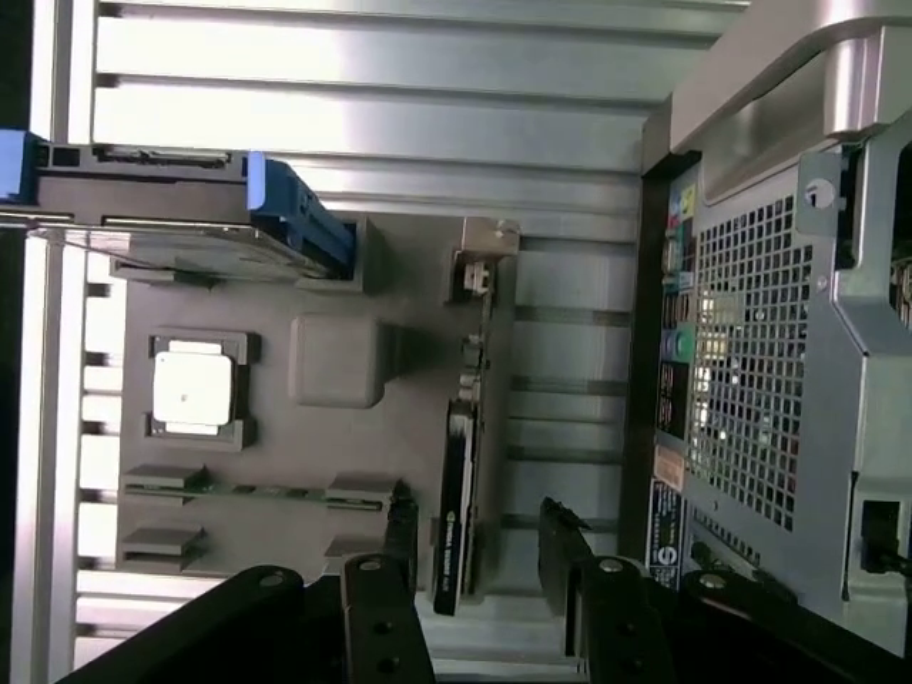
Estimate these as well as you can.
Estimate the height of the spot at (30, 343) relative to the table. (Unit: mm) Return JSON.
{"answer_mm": 0}
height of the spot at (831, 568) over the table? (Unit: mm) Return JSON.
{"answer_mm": 164}
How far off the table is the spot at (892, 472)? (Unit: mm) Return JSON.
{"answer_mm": 170}
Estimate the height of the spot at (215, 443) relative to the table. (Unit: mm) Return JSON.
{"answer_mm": 19}
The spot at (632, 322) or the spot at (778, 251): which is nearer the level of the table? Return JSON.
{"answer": "spot at (632, 322)"}
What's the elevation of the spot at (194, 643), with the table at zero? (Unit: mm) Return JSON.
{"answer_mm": 243}
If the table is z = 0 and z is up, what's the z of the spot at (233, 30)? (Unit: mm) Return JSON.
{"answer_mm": 0}
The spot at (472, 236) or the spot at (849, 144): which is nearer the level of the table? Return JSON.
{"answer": "spot at (472, 236)"}
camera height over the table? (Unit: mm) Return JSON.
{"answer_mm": 321}
